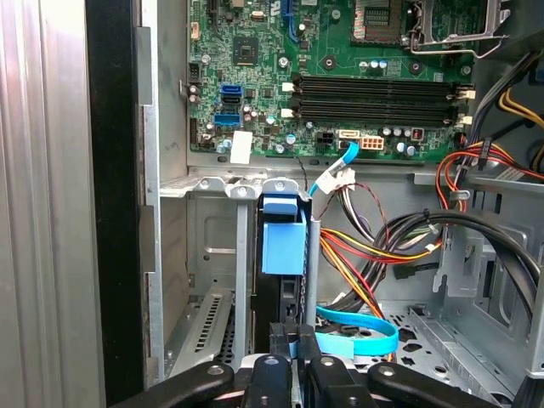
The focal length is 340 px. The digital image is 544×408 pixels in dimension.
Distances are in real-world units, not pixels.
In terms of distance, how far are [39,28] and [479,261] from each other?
428mm

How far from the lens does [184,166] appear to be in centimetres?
29.2

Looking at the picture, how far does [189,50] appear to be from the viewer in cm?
28.3

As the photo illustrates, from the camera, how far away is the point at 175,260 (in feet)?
0.904

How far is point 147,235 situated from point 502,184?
0.240 m

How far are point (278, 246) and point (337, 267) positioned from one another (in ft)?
0.356

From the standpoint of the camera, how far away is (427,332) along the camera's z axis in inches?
11.35

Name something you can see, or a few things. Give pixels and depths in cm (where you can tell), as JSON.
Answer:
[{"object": "disk", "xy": [284, 241], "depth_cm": 16.7}, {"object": "looped blue cable", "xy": [376, 346]}]

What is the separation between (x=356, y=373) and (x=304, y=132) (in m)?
0.224

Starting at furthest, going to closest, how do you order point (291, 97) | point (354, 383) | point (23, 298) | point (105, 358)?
point (23, 298) > point (291, 97) > point (105, 358) > point (354, 383)

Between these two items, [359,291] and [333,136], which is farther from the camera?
[333,136]

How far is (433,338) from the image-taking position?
27.9 cm

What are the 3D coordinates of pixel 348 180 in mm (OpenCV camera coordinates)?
(68, -25, 300)

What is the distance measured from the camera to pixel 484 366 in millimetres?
251

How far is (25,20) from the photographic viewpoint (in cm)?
29.5

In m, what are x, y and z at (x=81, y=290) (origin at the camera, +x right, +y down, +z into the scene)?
(-0.194, 0.083, 0.338)

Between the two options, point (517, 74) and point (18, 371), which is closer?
point (517, 74)

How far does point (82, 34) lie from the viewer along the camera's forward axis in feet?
0.977
